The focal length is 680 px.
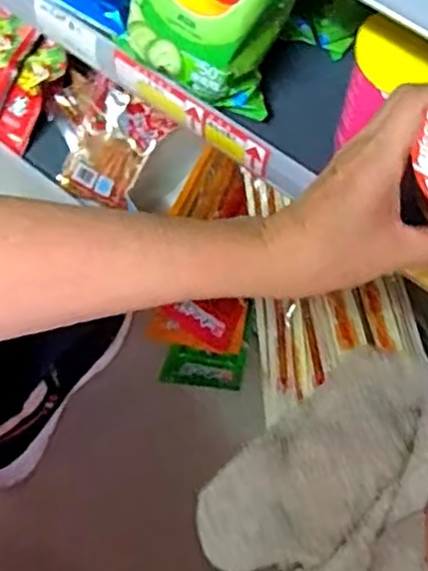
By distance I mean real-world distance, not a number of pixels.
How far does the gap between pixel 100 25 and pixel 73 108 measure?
289mm

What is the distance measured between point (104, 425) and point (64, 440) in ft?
0.145

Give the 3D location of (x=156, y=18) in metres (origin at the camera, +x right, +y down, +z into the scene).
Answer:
(-0.041, -0.181, 0.441)

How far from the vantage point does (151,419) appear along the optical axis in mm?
853

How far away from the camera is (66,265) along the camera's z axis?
0.320 m

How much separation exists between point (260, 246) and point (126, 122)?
0.437 m

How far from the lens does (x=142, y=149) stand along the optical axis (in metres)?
0.735

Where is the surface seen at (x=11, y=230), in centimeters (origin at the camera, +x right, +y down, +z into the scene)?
(-8.7, -2.7, 31.1)

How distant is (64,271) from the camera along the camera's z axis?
0.321 metres

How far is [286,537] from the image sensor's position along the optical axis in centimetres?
33.3

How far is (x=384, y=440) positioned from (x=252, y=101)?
0.832 ft

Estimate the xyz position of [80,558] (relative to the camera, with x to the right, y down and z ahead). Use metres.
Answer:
(-0.135, 0.276, 0.822)

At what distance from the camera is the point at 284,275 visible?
1.149 feet

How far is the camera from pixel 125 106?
0.733m

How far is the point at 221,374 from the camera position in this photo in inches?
23.22

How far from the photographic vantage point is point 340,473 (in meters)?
0.332
